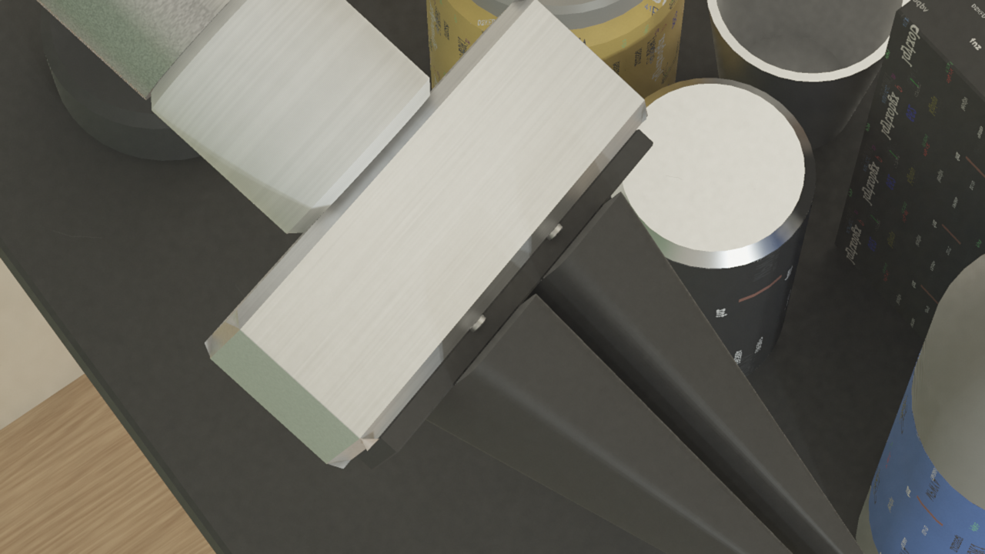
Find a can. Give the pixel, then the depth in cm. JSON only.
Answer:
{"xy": [726, 204], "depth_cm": 89.3}

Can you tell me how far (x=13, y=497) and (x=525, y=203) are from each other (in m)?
1.271

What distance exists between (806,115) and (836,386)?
0.096 m

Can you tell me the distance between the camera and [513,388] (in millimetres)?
691

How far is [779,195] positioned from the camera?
894 mm

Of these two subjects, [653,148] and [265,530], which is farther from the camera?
[265,530]

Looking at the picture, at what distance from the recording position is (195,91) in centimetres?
69.3

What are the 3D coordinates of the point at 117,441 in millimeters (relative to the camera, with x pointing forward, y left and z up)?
(1947, 256, -112)

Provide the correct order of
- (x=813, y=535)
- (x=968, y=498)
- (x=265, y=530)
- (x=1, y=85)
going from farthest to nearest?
(x=1, y=85) → (x=265, y=530) → (x=968, y=498) → (x=813, y=535)

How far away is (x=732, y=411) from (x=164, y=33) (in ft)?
0.559

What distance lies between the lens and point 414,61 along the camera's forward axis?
3.440ft

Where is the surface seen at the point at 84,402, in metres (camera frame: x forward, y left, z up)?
(1.958, 0.280, -0.086)

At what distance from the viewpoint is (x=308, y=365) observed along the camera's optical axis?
2.236 ft

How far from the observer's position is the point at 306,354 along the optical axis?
0.682 meters

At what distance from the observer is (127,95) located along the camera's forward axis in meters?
1.006

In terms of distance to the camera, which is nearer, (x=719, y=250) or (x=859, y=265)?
(x=719, y=250)

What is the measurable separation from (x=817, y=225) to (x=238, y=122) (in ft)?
1.231

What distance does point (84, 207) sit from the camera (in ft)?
3.372
